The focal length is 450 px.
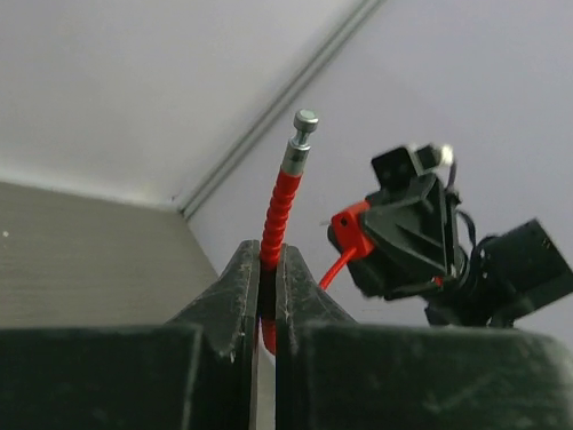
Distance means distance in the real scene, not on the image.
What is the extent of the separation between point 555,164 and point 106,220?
2.299ft

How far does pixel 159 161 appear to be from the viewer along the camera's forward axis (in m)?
0.843

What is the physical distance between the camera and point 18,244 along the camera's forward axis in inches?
22.48

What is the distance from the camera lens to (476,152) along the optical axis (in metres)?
0.713

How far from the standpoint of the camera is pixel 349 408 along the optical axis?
32 millimetres

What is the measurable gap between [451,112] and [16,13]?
637 mm

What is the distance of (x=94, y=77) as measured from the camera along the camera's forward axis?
2.076 feet

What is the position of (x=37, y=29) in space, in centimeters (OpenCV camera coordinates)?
(-31.1, -23.2, 53.8)

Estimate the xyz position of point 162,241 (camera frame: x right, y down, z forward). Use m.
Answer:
(-0.227, 0.049, 0.819)

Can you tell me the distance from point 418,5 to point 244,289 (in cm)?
82.3

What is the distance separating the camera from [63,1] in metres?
0.533

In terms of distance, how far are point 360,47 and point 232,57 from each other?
24.7 cm

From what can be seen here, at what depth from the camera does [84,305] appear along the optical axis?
57.6 cm

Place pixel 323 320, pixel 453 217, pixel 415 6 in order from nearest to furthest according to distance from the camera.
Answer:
pixel 323 320
pixel 453 217
pixel 415 6

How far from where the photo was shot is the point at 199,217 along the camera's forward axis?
98.1 cm

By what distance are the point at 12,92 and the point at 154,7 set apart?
0.224 meters

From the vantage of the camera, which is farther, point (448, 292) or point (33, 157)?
point (33, 157)

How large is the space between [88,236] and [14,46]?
0.284 meters

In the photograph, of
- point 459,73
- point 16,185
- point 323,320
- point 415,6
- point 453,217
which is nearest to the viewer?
point 323,320

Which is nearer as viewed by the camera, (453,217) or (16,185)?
(453,217)

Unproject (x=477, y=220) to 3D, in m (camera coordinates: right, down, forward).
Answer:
(0.295, 0.008, 0.701)

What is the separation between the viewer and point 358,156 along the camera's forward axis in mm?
818
